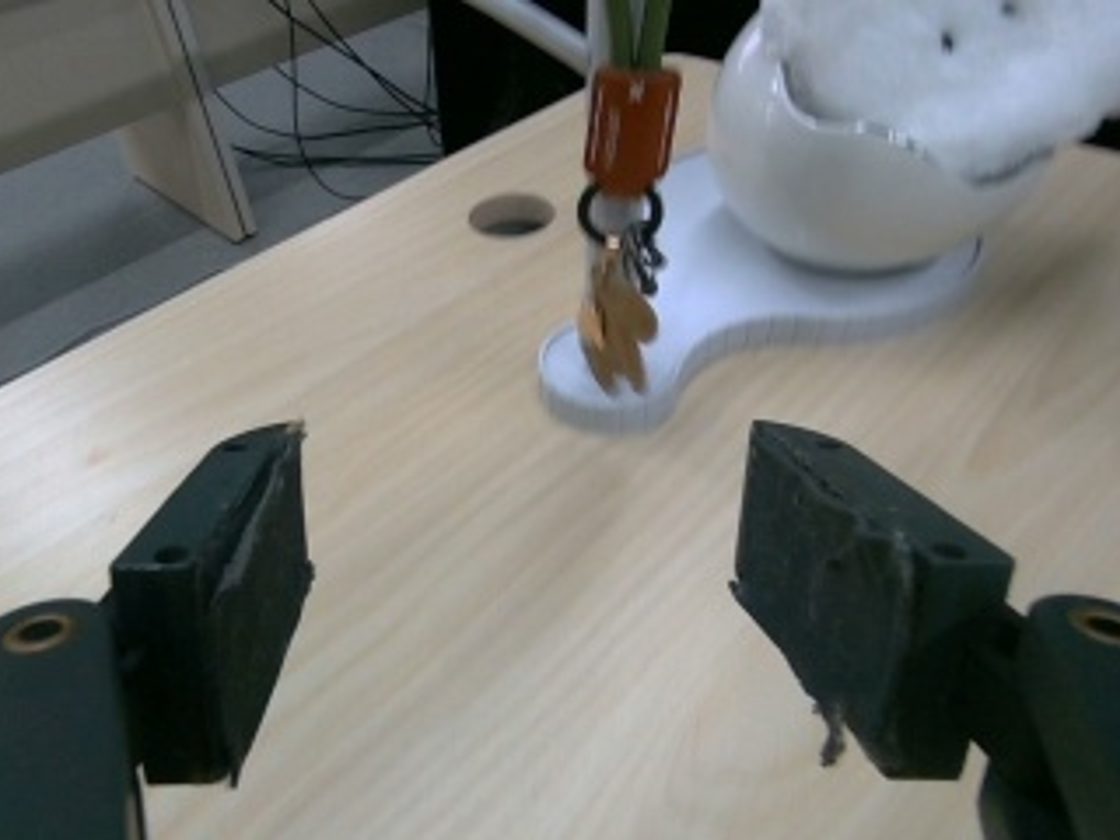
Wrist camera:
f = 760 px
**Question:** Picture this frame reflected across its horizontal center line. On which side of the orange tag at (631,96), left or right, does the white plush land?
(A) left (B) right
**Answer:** B

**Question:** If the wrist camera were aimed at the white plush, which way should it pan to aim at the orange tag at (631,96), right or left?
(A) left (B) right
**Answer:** A

